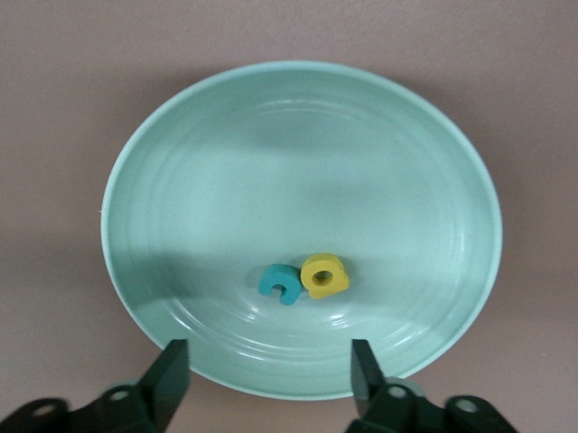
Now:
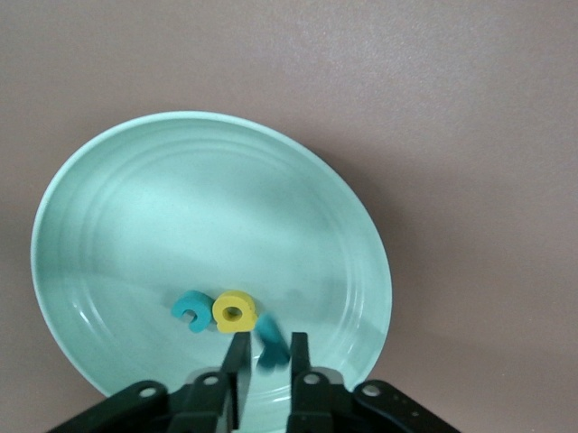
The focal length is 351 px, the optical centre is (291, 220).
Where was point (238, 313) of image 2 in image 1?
[328, 275]
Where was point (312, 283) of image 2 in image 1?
[403, 228]
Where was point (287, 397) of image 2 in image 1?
[396, 347]
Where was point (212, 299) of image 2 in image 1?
[298, 269]
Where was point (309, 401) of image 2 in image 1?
on the gripper
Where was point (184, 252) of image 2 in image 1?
[257, 227]
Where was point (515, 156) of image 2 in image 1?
out of view
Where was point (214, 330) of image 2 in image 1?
[307, 298]
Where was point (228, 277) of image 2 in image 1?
[309, 242]
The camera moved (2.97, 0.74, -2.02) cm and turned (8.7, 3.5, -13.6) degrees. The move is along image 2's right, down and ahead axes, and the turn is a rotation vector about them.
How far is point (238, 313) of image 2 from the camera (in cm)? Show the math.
Match in image 1: (328, 275)
Lens distortion: small
Without the rotation = (328, 275) rotated by (-8.7, -3.5, 13.6) degrees = (287, 336)
Disparity in x = 287 - 238 = 49 px
Pixels from centre = 287 - 291 = -4 px
Depth = (focal length × move right - pixels from centre × move ahead) / disparity = (351 × 2.97 - (-4) × (-2.02)) / 49 = (1042.47 - 8.08) / 49 = 1034.39 / 49 = 21.1 cm
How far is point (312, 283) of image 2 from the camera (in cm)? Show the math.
Match in image 1: (403, 228)
Lens distortion: small
Without the rotation = (403, 228) rotated by (-8.7, -3.5, 13.6) degrees = (371, 305)
Disparity in x = 371 - 312 = 59 px
Pixels from centre = 371 - 291 = 80 px
Depth = (focal length × move right - pixels from centre × move ahead) / disparity = (351 × 2.97 - 80 × (-2.02)) / 59 = (1042.47 - (-161.6)) / 59 = 1204.07 / 59 = 20.4 cm
